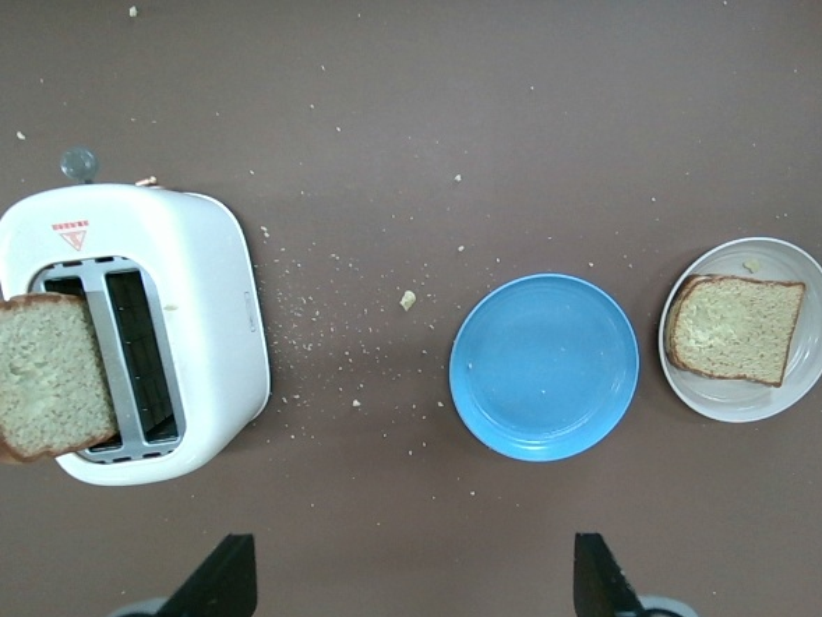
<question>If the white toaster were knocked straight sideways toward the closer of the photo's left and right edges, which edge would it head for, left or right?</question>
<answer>Left.</answer>
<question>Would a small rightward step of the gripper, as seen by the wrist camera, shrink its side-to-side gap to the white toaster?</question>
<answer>No.</answer>
